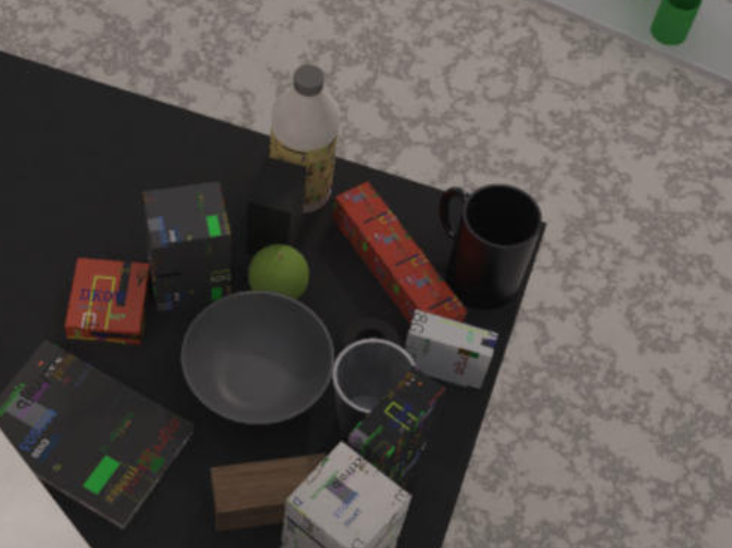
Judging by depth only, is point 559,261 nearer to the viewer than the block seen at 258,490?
No

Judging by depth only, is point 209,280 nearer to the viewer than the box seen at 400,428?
No

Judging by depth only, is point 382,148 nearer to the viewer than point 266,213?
No

